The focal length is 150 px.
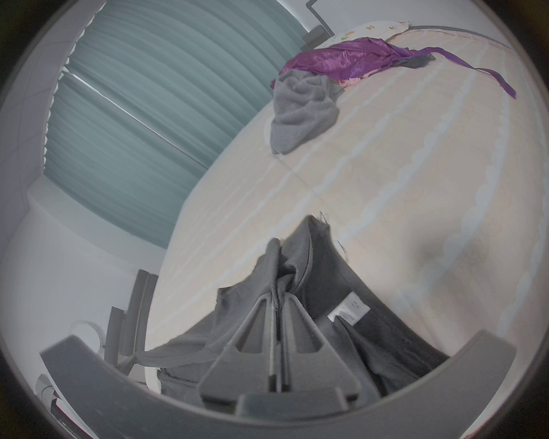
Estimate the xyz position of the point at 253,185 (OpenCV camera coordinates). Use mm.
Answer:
(-49, -80, 338)

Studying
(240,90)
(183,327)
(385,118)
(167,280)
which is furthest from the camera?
(240,90)

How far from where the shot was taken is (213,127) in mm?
1220

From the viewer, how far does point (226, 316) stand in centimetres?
16.9

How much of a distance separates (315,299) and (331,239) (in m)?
0.062

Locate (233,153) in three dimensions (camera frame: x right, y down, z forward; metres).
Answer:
(-0.205, -0.332, 0.697)

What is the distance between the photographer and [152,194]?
147.1cm

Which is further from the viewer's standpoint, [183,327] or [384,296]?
[183,327]

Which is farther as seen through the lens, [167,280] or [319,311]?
[167,280]

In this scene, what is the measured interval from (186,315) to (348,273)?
367 mm

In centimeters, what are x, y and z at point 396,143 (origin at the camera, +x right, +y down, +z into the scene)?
(14.6, -9.2, 13.4)

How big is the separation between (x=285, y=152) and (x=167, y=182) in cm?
171.2

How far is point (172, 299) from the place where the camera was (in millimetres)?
392

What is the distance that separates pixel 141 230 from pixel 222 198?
2.198 m

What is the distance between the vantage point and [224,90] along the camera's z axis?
101.8cm

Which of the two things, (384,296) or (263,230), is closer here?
(384,296)

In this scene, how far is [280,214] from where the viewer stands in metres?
0.220

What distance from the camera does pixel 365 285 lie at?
0.105m

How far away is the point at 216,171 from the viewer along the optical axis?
80.5cm

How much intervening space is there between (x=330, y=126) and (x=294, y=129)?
6.8cm

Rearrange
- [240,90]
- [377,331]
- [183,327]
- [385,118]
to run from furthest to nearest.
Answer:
[240,90] > [183,327] > [385,118] > [377,331]

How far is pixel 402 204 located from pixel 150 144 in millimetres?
1863

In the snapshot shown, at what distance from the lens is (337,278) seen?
11.6 cm
